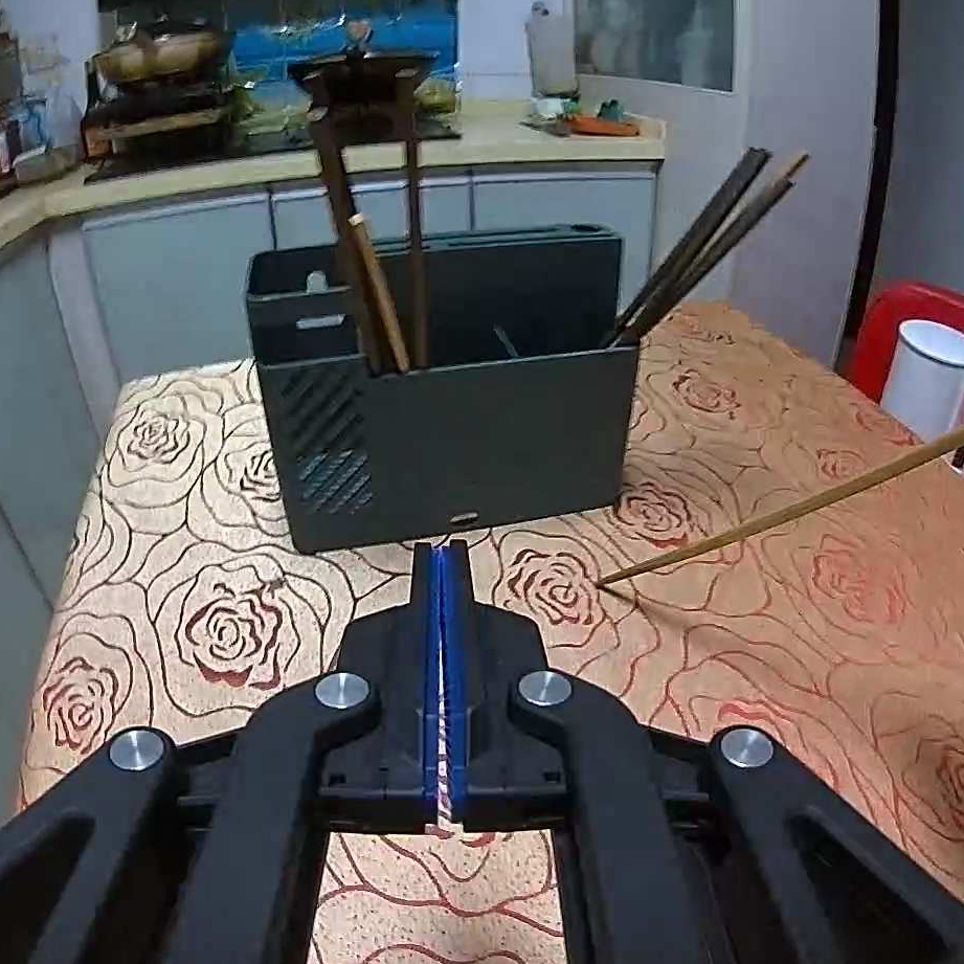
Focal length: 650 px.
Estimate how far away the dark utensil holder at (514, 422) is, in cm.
35.2
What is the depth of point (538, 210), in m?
1.180
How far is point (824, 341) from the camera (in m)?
1.105
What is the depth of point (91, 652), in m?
0.304
